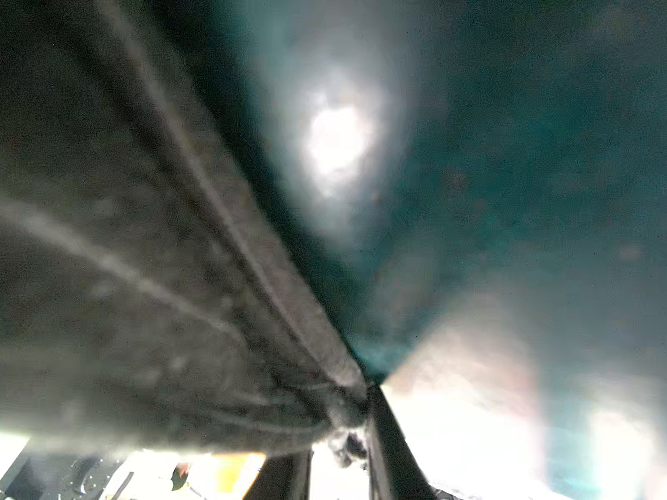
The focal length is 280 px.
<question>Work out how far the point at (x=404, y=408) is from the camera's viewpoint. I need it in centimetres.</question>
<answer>Close to 10.7 centimetres.</answer>
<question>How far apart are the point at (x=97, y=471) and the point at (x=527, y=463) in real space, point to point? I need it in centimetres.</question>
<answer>Best guess: 40.5 centimetres.</answer>
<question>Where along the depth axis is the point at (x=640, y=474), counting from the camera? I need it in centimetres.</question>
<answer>About 7.3 centimetres.</answer>
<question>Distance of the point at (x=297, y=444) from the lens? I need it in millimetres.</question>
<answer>Looks like 72 millimetres.</answer>
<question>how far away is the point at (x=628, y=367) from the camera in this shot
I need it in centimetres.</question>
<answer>Around 4.2 centimetres.</answer>
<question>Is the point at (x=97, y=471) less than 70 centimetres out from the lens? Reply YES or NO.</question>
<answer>YES</answer>
